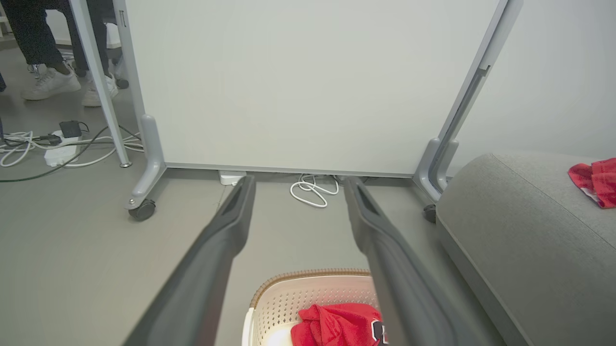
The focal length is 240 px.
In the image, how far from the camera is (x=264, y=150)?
2.593ft

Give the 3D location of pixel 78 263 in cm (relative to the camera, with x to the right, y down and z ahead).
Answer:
(-53.8, 23.2, 52.8)

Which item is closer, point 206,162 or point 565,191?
point 565,191

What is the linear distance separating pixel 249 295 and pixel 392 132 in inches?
25.60

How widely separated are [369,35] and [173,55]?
1.718 feet

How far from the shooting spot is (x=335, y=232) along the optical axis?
0.726m

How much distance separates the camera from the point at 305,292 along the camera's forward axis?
444 mm

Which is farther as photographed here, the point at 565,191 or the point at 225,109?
the point at 225,109

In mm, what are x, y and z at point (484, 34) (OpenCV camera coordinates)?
(511, -379, 658)

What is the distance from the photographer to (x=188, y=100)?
0.674 metres

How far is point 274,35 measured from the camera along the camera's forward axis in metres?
0.608

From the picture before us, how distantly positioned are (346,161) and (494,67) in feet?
1.799

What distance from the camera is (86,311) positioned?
45.2 cm

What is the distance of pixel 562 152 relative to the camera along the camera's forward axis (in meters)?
0.923

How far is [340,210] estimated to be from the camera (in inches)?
31.99

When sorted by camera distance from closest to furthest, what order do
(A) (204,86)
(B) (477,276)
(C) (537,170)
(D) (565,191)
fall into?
1. (D) (565,191)
2. (C) (537,170)
3. (B) (477,276)
4. (A) (204,86)

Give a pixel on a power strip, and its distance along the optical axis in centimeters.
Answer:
[60,151], 84.0 centimeters

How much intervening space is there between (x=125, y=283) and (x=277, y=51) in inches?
26.36
